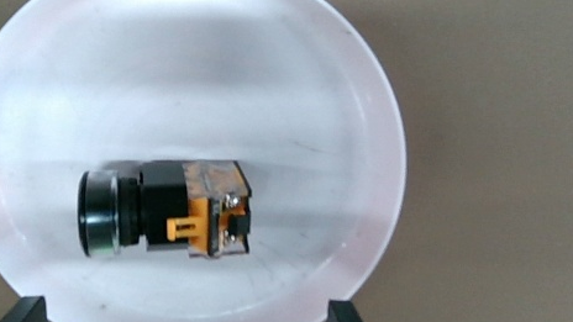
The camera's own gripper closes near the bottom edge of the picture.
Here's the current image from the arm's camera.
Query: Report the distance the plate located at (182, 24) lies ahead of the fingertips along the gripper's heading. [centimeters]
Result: 4.4 cm
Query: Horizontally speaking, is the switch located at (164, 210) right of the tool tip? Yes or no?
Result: No
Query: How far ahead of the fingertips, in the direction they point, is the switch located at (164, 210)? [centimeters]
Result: 2.7 cm
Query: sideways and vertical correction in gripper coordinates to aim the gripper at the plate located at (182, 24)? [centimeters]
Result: Left 0.5 cm / up 10.2 cm
